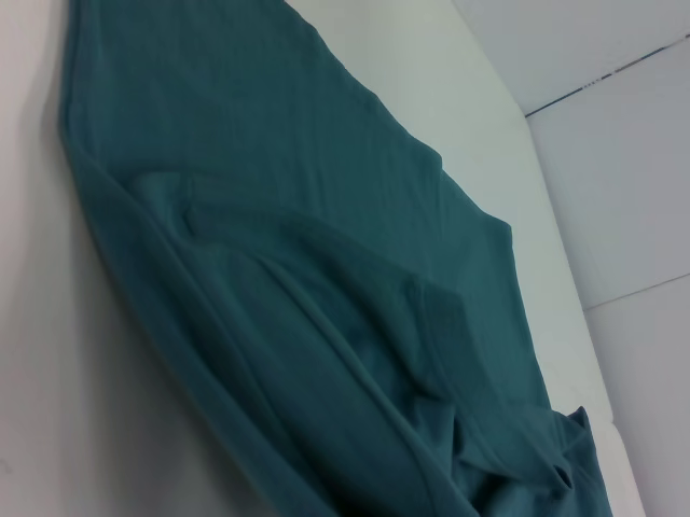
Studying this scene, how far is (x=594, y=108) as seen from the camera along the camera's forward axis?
1110mm

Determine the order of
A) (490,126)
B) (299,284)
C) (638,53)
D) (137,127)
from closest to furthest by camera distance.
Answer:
(137,127)
(299,284)
(490,126)
(638,53)

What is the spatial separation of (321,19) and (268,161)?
205 mm

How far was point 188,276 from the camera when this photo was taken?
24.9 centimetres

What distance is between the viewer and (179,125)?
0.992 ft

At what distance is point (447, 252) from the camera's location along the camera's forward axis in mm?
549

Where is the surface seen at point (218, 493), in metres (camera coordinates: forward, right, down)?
(0.240, -0.043, 0.084)

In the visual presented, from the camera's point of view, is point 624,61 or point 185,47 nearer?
point 185,47

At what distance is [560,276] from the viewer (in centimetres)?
93.1

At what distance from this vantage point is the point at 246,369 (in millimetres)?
258

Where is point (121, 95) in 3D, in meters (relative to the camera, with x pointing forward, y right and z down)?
(0.275, -0.090, -0.070)

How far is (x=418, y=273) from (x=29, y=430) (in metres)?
0.322

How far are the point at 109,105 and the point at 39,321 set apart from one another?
0.101 metres

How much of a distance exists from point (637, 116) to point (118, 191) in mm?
1008

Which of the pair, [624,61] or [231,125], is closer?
[231,125]

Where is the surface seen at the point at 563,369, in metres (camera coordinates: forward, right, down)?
(0.747, 0.254, 0.121)

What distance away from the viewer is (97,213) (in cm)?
23.6

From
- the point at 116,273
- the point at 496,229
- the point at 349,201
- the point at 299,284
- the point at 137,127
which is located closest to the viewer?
the point at 116,273

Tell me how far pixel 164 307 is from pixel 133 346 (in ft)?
0.057

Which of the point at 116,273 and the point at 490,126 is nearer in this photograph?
the point at 116,273

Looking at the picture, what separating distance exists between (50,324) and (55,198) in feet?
0.155

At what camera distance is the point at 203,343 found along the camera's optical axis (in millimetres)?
251

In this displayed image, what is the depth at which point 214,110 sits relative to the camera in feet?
1.087
